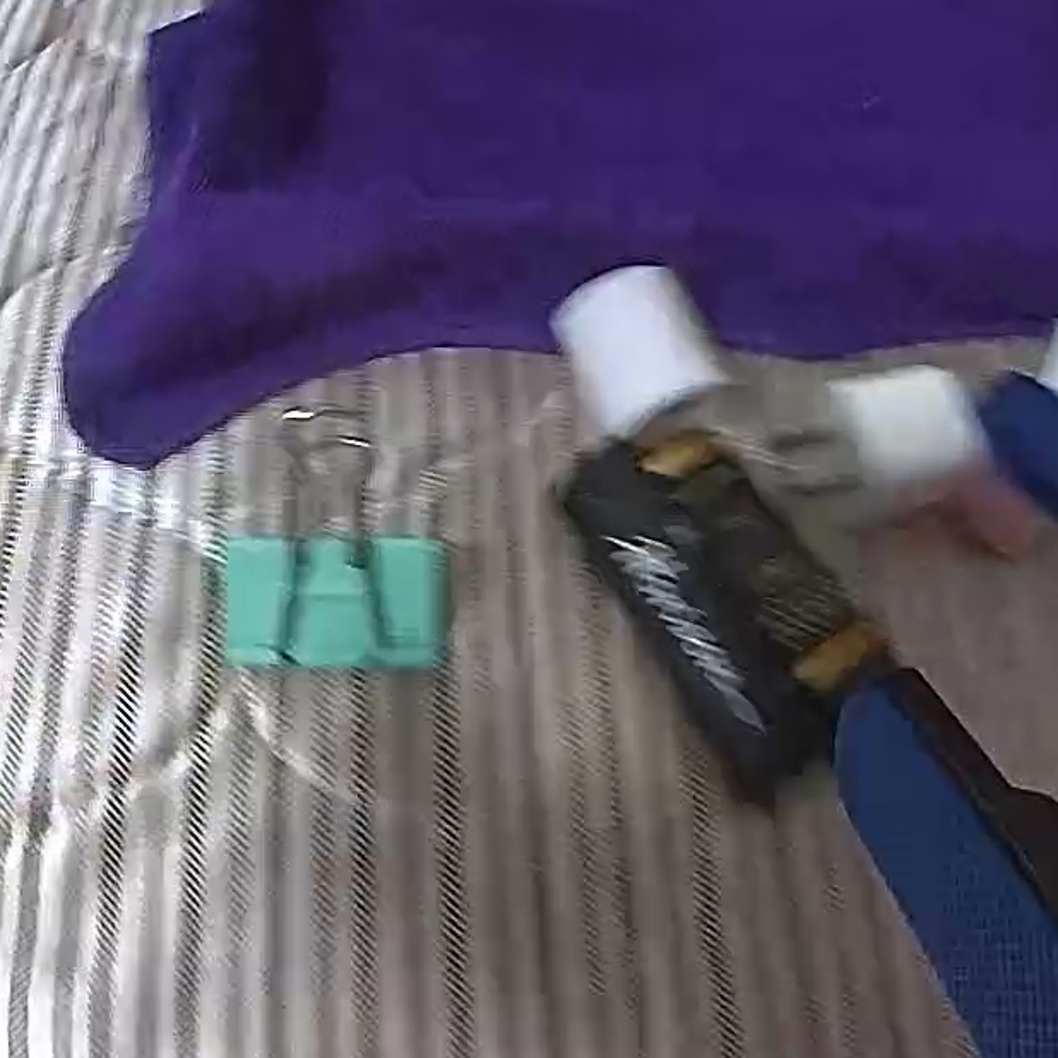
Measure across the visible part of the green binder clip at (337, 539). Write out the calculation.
True size ≈ 3.8 cm
Edge pixels: (231, 539), (430, 539)
Size in the image = 430 − 231 = 199 px
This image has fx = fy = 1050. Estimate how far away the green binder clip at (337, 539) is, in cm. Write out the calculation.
Distance = focal length × true size ÷ size in the image = 1050 × 3.8 ÷ 199 = 20.1 cm
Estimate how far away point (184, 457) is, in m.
0.218
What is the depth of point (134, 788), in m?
0.173
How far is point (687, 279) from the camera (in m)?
0.226
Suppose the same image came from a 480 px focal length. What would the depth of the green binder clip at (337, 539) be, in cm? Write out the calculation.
Distance = focal length × true size ÷ size in the image = 480 × 3.8 ÷ 199 = 9.2 cm
